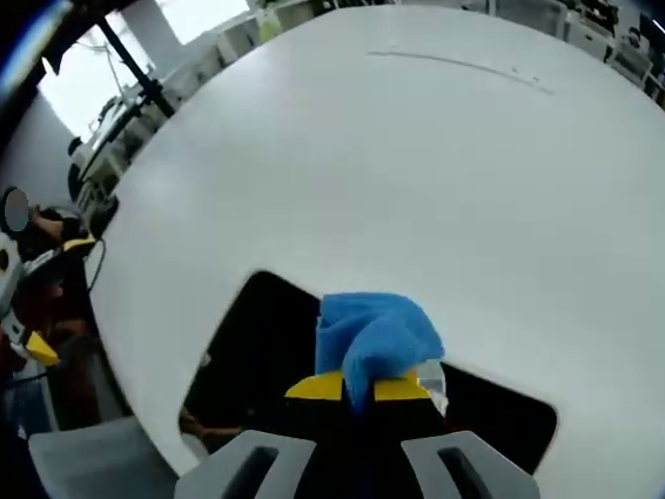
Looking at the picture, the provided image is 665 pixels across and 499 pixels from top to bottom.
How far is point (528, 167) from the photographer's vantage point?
0.154 m

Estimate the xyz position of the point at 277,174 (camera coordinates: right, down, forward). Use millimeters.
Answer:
(-51, -70, 220)

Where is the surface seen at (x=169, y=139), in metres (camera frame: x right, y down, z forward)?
(-0.332, -0.227, 0.389)

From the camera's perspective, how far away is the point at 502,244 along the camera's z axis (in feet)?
0.447

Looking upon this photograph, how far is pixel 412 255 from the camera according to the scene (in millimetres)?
151

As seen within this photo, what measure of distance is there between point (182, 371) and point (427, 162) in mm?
263

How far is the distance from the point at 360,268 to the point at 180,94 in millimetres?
4294

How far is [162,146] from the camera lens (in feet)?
1.273

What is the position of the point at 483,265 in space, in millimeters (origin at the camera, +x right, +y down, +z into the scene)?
(94, 9, 135)

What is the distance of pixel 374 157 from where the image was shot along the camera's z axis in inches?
7.76

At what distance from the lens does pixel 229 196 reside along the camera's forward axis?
0.227m

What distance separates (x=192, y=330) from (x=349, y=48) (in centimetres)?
49.3

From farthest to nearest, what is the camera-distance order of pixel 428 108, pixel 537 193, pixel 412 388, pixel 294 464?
pixel 428 108, pixel 537 193, pixel 412 388, pixel 294 464

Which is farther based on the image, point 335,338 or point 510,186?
point 510,186

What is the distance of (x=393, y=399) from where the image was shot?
0.072m

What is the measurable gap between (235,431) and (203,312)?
0.096 m

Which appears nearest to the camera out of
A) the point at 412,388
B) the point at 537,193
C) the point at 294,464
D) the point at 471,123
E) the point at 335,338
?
the point at 294,464

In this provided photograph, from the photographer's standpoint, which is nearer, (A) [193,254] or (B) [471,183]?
(B) [471,183]

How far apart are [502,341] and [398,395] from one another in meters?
0.084

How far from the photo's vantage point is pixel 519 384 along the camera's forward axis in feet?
0.316

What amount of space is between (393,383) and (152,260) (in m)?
0.277

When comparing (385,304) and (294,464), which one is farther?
(385,304)

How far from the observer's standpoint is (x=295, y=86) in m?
0.309
